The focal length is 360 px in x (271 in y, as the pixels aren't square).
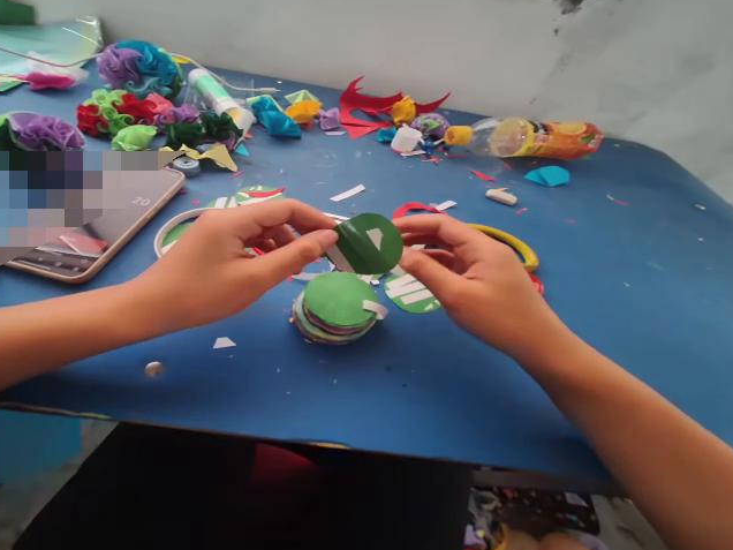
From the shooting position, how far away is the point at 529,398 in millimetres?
276

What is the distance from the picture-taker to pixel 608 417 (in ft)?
0.751

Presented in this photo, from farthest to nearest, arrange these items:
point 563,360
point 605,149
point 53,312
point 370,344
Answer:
point 605,149, point 370,344, point 563,360, point 53,312

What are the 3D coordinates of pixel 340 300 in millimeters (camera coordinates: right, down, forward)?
(-19, 21, 247)

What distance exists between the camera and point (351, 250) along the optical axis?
0.205 metres

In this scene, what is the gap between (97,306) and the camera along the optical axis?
0.500 ft

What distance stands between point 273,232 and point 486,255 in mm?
123

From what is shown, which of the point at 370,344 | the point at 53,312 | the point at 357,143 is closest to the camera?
the point at 53,312

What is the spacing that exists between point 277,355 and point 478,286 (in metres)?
0.137

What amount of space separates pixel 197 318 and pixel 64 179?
0.307 metres

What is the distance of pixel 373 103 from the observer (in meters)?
0.496

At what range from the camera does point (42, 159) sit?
298mm

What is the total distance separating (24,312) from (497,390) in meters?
0.276

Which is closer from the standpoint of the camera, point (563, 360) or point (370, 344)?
point (563, 360)

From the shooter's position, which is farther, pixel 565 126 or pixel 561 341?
pixel 565 126

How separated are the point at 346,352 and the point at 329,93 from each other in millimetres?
500

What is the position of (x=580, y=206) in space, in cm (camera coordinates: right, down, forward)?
(24.7, -11.2, 47.1)

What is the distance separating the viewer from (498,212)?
41.3cm

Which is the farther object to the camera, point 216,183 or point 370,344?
point 216,183

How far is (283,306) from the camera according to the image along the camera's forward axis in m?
0.269

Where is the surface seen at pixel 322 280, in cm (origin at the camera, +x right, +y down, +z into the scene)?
(-3.2, 0.4, 25.3)

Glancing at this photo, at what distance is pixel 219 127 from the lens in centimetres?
31.3

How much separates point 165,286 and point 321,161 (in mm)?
295
